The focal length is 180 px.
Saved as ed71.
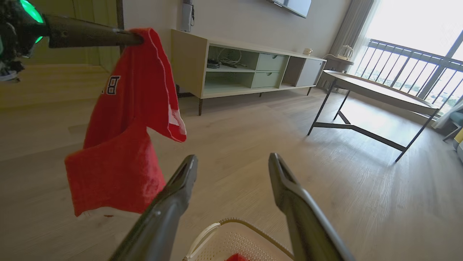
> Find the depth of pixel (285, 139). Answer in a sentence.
I'd estimate 1.27 metres.
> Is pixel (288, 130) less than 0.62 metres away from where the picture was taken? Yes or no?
No
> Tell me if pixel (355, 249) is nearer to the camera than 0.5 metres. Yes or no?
No
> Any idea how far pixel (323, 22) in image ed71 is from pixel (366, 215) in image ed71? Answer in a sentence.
I get 2.71 metres.
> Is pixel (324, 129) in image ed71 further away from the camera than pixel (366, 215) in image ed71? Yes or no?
Yes
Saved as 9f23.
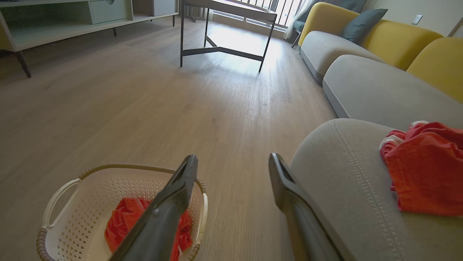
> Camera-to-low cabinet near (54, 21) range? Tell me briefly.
Roughly 1.11 metres from the viewpoint.
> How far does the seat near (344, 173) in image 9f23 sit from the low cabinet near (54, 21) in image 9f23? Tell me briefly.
roughly 1.76 metres
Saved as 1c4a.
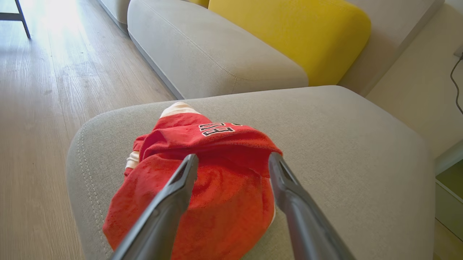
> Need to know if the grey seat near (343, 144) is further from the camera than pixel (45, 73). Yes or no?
No
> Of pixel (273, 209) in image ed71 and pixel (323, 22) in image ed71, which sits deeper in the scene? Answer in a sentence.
The more distant is pixel (323, 22) in image ed71.
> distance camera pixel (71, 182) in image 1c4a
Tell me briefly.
Maybe 0.20 metres.
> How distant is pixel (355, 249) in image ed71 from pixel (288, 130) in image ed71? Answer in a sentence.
They're about 0.88 metres apart.
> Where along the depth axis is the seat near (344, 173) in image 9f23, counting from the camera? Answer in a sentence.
It's roughly 0.34 metres from the lens.
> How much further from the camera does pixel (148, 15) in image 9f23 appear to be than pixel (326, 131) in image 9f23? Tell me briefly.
1.33 metres.
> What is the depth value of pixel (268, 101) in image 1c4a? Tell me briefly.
Looks like 0.40 metres.
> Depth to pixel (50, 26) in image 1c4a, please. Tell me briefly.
Close to 1.01 metres.
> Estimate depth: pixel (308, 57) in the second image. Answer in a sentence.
Its depth is about 1.95 metres.
